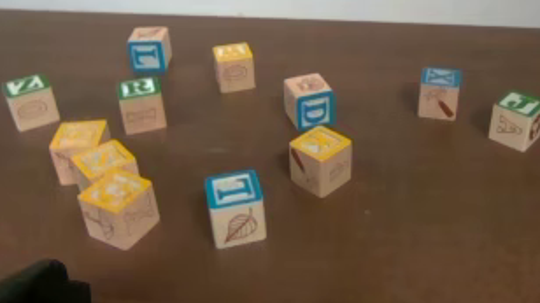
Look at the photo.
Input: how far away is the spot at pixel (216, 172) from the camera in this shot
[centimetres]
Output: 41.0 cm
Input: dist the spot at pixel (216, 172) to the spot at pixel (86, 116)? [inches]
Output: 5.4 in
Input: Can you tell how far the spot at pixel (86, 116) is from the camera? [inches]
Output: 18.9 in
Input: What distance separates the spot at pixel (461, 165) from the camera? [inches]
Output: 15.5 in
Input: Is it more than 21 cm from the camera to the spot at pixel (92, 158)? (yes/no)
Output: yes
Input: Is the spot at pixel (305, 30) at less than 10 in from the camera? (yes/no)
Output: no
